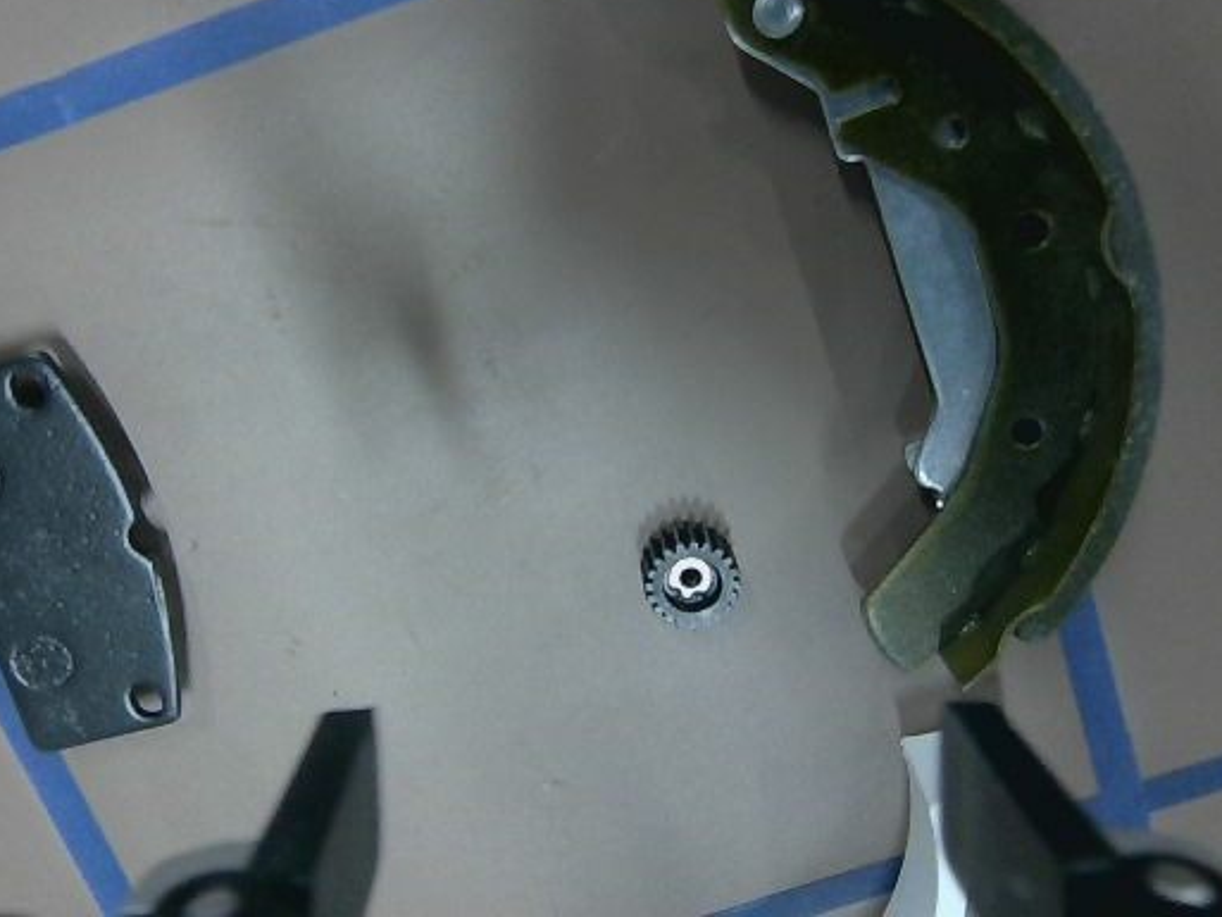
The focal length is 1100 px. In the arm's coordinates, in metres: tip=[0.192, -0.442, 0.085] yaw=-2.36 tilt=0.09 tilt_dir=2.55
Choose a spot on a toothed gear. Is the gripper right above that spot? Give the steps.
Toothed gear: pixel (691, 582)
Where the gripper would land: (619, 523)
Gap right in the image ≈ 0.016 m
Gap up in the image ≈ -0.013 m
Image right, in the arm's axes = (cos(yaw), sin(yaw)) = (cos(-2.36), sin(-2.36)) = (-0.710, -0.704)
Image up, in the arm's axes = (-sin(yaw), cos(yaw)) = (0.704, -0.710)
Move = gap right × image right + gap up × image up = 0.016 × (-0.710, -0.704) + (-0.013) × (0.704, -0.710) = (-0.021, -0.002) m
New position = tip + move = (0.192, -0.442) + (-0.021, -0.002) = (0.171, -0.444) m
Distance to move = √((-0.021)² + (-0.002)²) = 0.021 m
Lined up (within 0.02 m)? 0.021 ≥ 0.02, so no
